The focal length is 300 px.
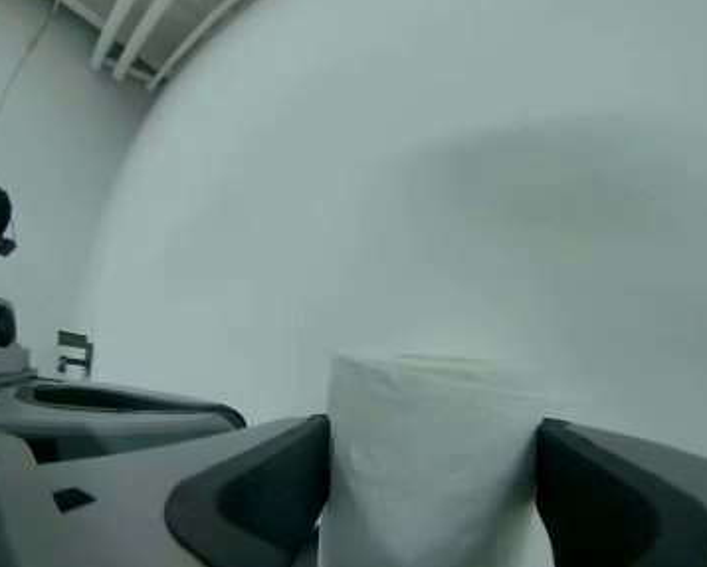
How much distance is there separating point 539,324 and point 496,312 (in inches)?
0.97

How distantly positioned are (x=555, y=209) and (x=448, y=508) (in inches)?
6.15

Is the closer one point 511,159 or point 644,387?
point 644,387

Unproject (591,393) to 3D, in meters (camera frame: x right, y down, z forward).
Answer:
(0.112, 0.057, 0.112)

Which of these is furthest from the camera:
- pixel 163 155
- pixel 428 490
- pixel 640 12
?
pixel 163 155

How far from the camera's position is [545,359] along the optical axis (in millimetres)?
130

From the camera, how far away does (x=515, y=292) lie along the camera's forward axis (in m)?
0.145

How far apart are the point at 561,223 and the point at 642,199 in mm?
50

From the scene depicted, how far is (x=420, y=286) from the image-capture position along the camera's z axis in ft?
0.590

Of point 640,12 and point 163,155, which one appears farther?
point 163,155

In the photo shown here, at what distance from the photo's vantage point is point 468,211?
6.83 inches

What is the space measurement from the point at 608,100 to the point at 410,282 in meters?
0.183

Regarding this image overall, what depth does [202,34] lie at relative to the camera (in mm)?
1246

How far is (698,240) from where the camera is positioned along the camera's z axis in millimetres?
88

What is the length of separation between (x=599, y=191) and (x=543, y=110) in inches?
2.91

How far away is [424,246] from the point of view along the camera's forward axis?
0.185 m

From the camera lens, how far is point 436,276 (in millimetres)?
175

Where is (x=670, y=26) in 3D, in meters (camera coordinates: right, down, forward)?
(0.229, -0.202, 0.098)

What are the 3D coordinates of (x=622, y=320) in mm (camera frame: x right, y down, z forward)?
(131, 21, 110)

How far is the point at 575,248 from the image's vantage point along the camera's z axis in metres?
0.130

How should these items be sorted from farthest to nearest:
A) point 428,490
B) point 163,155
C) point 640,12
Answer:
1. point 163,155
2. point 640,12
3. point 428,490

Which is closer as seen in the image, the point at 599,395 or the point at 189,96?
the point at 599,395

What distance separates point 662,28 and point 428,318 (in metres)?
0.292
